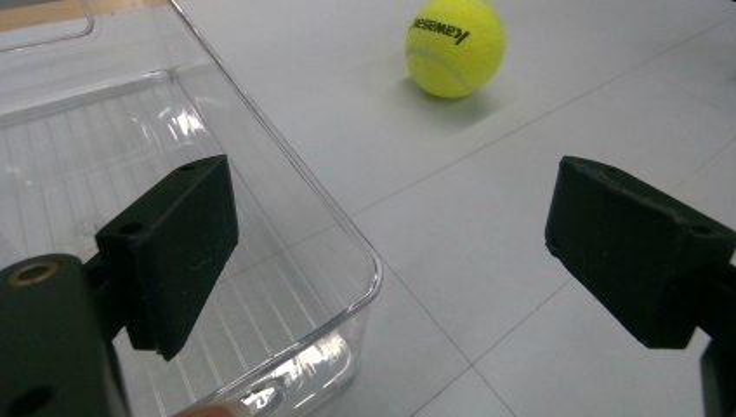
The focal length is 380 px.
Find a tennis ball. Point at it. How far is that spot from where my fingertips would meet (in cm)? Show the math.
Where the fingertips would meet: pixel (384, 192), depth: about 10.8 cm
Tennis ball: pixel (455, 39), depth: about 22.9 cm
Ahead = object depth - fingertip depth = 22.9 - 10.8 = 12.1 cm
Right of the fingertips: about 4.9 cm
Down from the fingertips: about -9.9 cm
Total distance = sqrt(ahead^2 + right^2 + down^2) = sqrt(12.1^2 + 4.9^2 + (-9.9)^2) = 16.4 cm
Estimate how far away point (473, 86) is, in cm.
24.9
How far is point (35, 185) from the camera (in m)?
0.200
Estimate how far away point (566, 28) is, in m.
0.365
